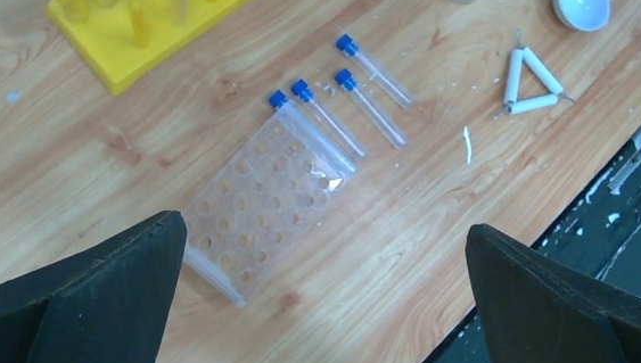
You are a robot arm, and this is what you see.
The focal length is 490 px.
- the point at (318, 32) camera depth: 0.409 metres
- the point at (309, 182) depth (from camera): 0.392 metres
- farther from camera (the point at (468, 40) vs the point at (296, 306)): The point at (468, 40)
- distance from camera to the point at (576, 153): 0.475 metres
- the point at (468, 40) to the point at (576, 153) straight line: 0.155 metres
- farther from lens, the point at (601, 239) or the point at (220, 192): The point at (601, 239)
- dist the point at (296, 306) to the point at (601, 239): 0.307 metres
